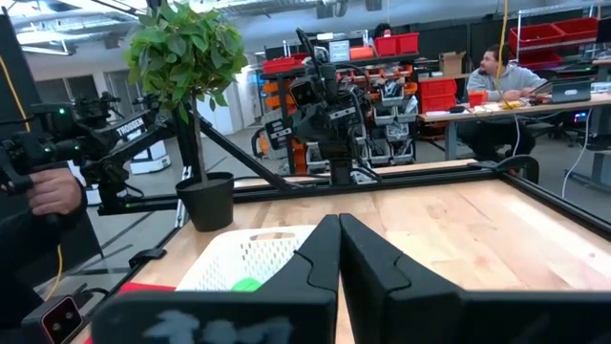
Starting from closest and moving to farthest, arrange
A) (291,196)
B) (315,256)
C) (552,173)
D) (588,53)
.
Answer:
(315,256) < (291,196) < (552,173) < (588,53)

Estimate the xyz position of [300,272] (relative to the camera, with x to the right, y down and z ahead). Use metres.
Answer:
(-0.001, 0.021, 0.064)

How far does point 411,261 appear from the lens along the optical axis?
0.069 m

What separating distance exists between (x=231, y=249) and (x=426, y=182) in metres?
0.476

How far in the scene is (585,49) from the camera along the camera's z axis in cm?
327.2

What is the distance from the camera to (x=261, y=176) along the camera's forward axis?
0.709 meters

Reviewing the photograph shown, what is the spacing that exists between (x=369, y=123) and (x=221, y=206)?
5.685 ft

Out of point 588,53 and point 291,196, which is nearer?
point 291,196

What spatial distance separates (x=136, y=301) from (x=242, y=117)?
424.0cm

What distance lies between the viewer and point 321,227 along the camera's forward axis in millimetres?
92

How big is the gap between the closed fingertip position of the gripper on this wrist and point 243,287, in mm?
285

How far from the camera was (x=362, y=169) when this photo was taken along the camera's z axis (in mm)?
722

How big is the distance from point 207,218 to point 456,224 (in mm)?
441

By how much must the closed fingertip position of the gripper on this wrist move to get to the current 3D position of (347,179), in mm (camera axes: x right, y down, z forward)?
(82, -5, 599)

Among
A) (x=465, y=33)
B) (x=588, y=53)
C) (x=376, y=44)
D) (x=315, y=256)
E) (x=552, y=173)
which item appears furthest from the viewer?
(x=465, y=33)

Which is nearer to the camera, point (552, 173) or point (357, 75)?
point (357, 75)

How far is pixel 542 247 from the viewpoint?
423 mm

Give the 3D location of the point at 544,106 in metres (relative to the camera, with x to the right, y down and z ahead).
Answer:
(1.495, -0.419, 1.935)

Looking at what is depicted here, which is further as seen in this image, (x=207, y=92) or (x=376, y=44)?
(x=376, y=44)

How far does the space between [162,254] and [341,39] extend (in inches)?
75.38

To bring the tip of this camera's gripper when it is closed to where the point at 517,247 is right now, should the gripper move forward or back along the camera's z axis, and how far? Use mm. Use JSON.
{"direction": "forward", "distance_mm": 318}

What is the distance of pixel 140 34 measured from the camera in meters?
0.462

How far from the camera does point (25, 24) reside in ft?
12.712

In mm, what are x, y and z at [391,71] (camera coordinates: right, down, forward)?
(558, -673, 2045)

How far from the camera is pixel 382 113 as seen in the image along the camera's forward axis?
2.119m

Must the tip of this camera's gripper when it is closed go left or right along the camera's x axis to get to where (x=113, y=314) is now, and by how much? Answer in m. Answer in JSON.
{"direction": "left", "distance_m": 0.033}

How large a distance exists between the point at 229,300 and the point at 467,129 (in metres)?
2.588
